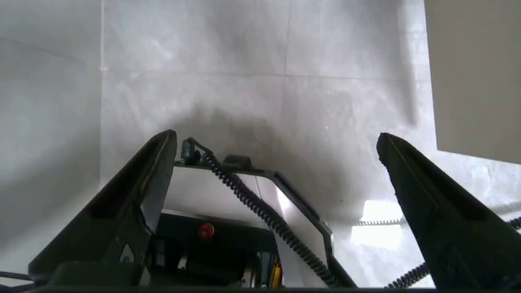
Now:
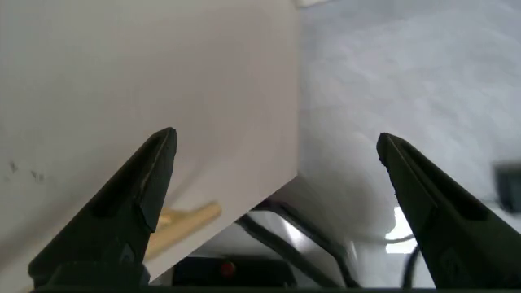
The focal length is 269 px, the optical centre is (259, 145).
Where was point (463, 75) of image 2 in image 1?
out of view
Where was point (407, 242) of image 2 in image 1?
hidden
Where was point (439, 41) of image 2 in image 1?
out of view
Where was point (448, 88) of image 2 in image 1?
out of view
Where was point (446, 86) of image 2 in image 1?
out of view
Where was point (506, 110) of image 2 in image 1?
out of view
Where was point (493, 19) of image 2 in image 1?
out of view
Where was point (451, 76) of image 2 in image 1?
out of view
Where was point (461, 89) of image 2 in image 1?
out of view
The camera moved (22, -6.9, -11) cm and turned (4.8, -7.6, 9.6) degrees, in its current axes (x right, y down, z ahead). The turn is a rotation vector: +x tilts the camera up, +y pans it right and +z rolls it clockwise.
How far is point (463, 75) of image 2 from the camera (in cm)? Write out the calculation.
Same point in image 1: out of view, so can't triangulate
Depth by eye ≈ 62.7 cm
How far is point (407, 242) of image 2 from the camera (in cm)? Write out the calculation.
Same point in image 1: hidden, so can't triangulate
Depth by eye ≈ 67.9 cm
